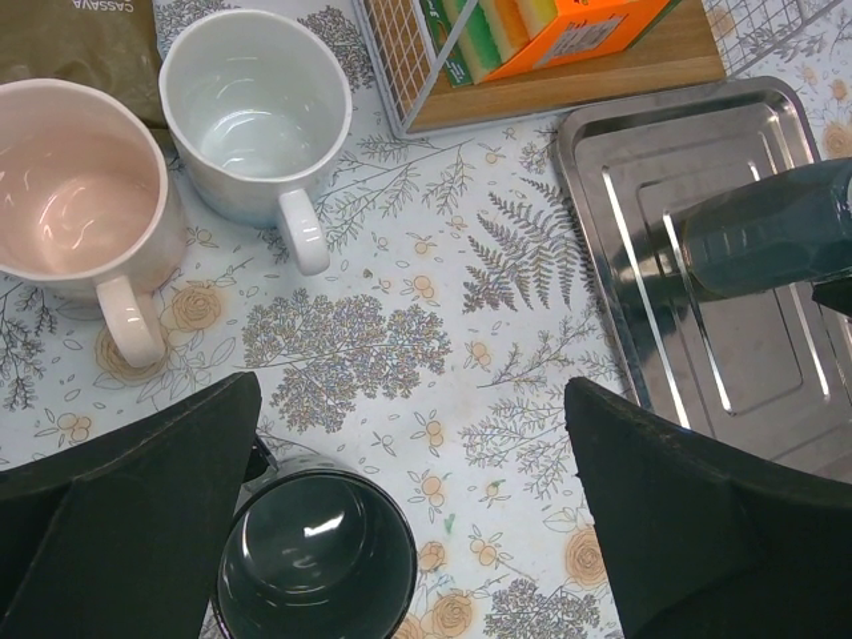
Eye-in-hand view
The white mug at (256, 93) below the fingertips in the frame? Nope.
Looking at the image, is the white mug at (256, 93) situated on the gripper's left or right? For the white mug at (256, 93), it's left.
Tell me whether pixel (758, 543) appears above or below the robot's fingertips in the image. In the image, pixel (758, 543) is below the robot's fingertips.
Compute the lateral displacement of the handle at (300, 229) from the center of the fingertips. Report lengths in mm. Something like 55 millimetres left.
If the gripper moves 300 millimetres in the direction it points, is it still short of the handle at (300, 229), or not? nope
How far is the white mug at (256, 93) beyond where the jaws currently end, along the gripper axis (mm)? That'd be 219 millimetres.
